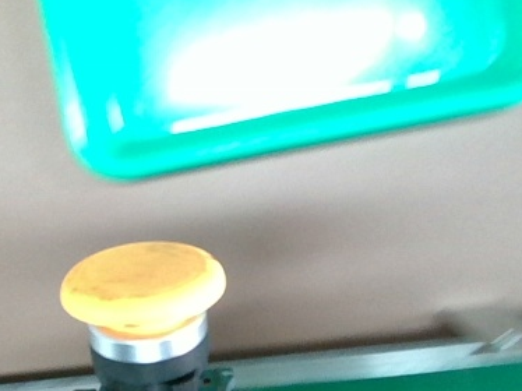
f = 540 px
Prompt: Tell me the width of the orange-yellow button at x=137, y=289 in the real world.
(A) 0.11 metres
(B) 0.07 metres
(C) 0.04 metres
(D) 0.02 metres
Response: C

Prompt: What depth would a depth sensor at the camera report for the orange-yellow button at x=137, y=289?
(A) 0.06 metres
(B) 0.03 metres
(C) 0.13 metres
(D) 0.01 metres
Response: C

